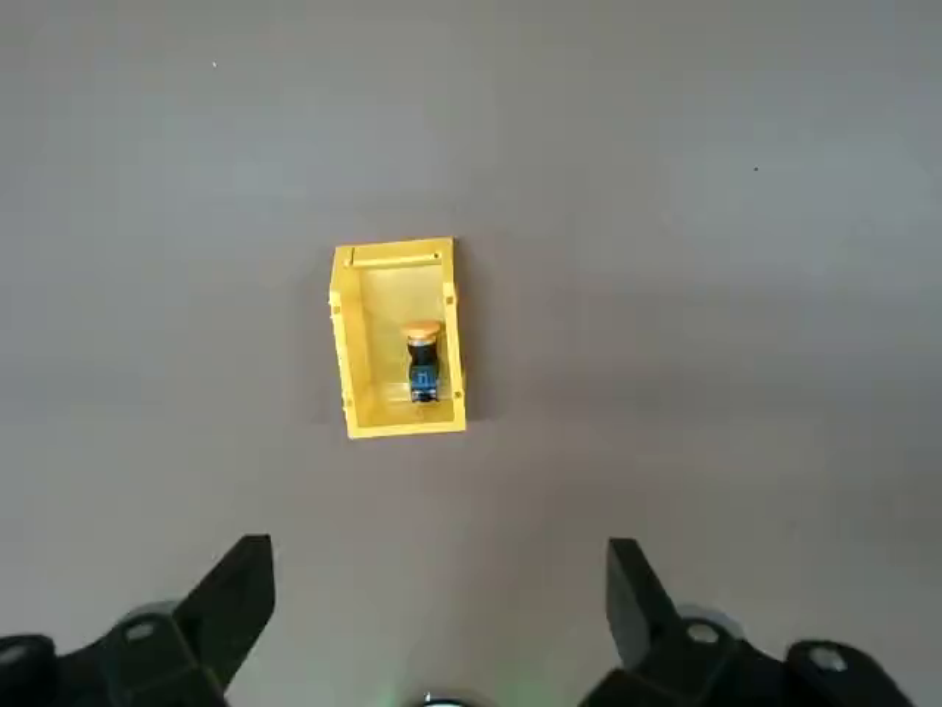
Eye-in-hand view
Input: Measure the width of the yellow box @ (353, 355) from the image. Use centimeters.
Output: 11.8 centimeters.
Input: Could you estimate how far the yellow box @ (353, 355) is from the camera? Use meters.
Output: 0.556 meters.
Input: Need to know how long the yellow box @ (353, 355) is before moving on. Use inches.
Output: 7.4 inches.
